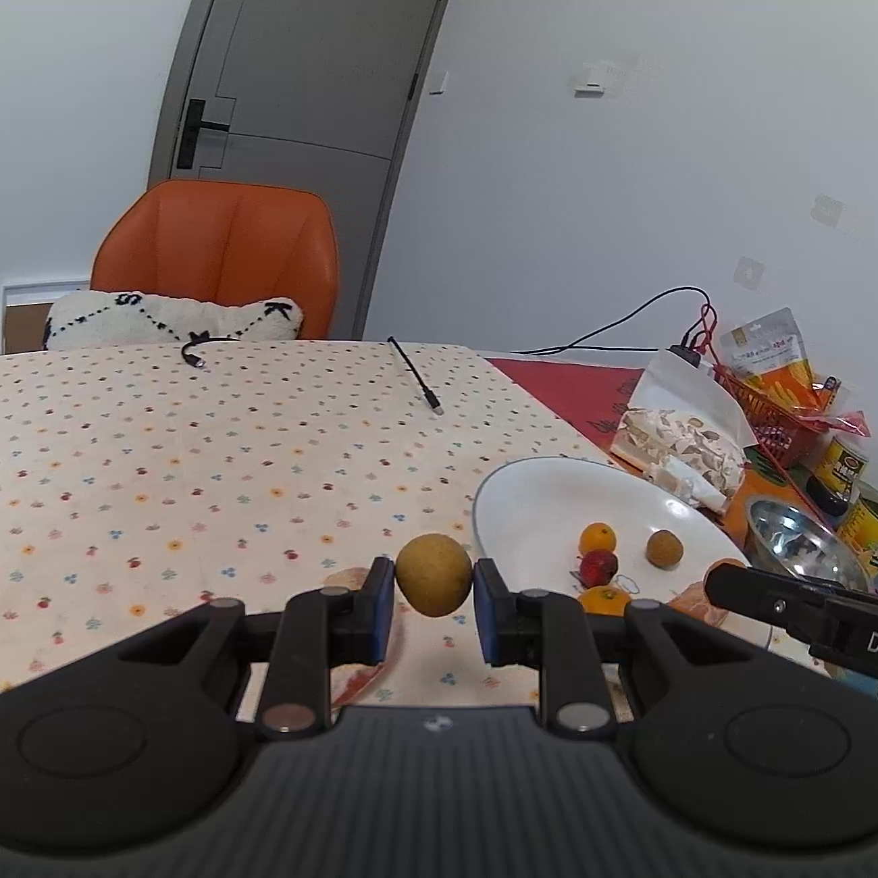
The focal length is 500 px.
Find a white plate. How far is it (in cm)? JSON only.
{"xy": [534, 507], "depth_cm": 33.6}
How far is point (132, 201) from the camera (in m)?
1.236
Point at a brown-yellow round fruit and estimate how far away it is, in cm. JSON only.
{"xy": [433, 565], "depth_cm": 14.7}
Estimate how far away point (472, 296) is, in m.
1.404
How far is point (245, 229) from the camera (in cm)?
83.1
